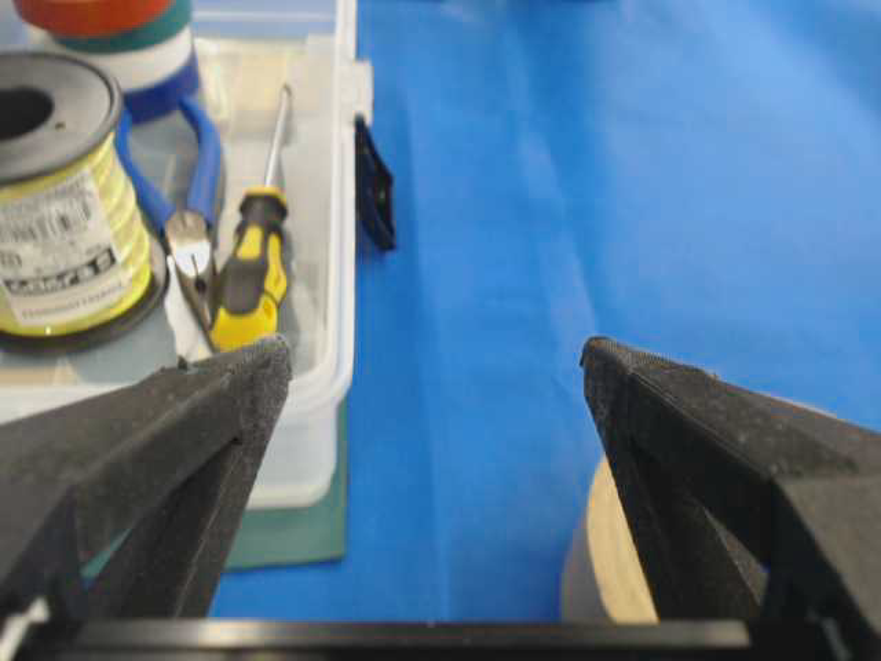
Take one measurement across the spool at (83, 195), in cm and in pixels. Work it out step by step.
Physical size ≈ 10.8 cm
Edges: (83, 62), (83, 346)
Size in the image = 346 − 62 = 284 px
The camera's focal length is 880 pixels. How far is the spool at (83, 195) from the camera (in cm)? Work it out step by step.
Distance = focal length × physical size / size in the image = 880 × 10.8 / 284 = 33.5 cm
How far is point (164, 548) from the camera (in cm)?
13.0
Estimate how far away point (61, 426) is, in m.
0.108
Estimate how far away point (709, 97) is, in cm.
49.2
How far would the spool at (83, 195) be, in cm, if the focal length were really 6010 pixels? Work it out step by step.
Distance = focal length × physical size / size in the image = 6010 × 10.8 / 284 = 228.5 cm
